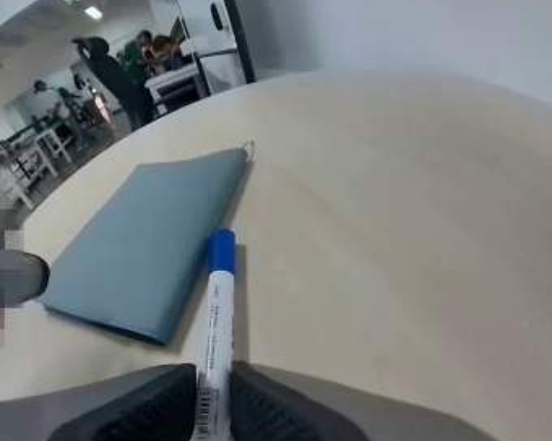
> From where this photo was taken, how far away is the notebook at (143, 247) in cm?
The camera's distance to the notebook at (143, 247) comes out to 17.4 centimeters.
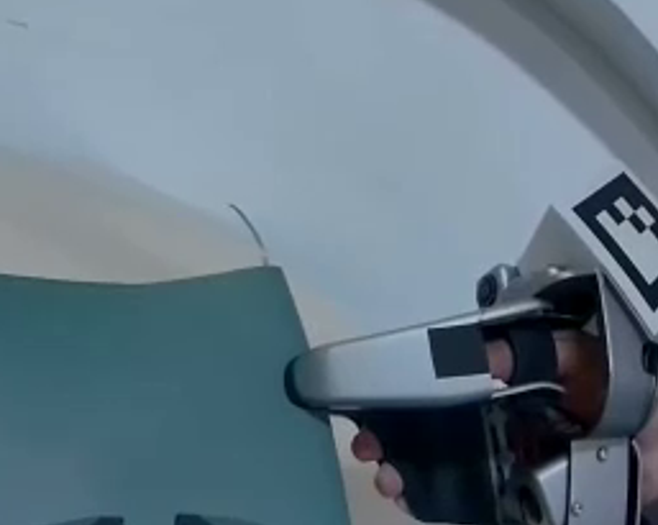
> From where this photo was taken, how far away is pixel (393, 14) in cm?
The camera's distance to pixel (393, 14) comes out to 79.5 centimeters.
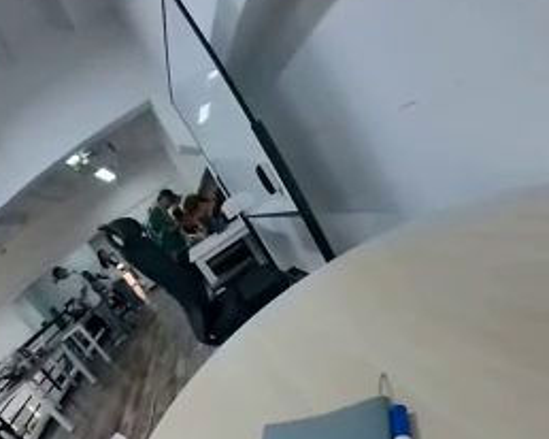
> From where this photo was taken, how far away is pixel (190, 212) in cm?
The camera's distance to pixel (190, 212) comes out to 358.3 centimeters.
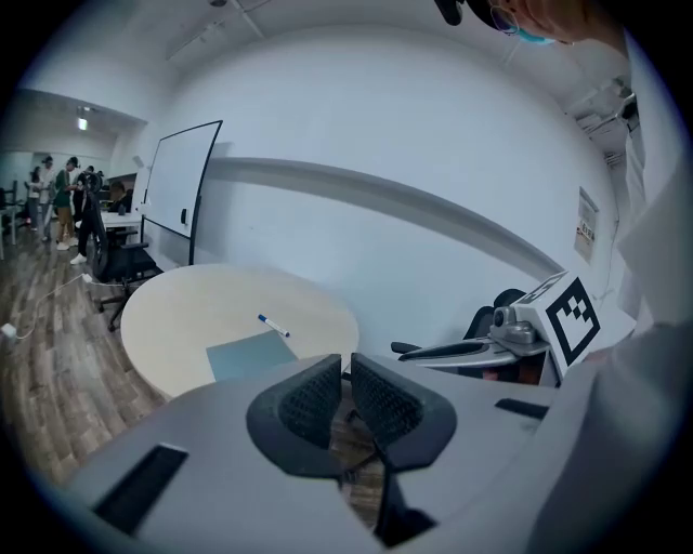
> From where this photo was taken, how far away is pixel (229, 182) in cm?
The camera's distance to pixel (229, 182) comes out to 118.9 centimeters.
